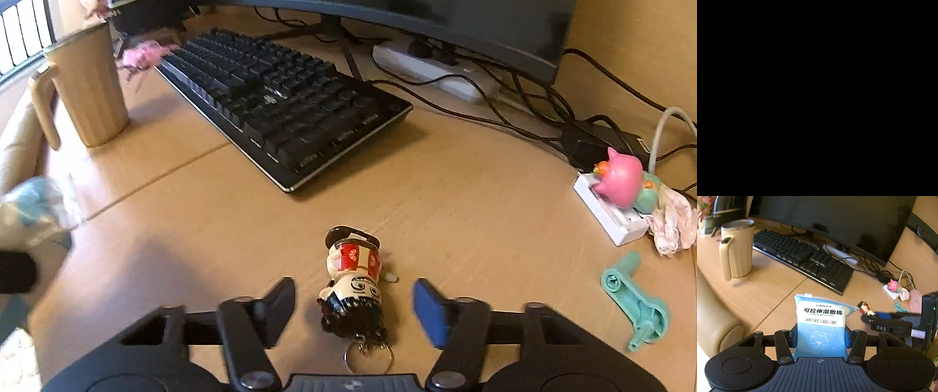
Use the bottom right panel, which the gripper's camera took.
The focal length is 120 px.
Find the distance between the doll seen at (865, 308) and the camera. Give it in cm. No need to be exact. approximately 29 cm
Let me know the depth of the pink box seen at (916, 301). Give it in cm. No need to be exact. approximately 39 cm
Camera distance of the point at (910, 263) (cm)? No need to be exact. approximately 44 cm
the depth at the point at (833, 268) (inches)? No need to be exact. approximately 14 in
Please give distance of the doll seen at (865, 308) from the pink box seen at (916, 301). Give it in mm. approximately 334 mm
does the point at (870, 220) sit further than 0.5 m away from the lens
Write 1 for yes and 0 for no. 0
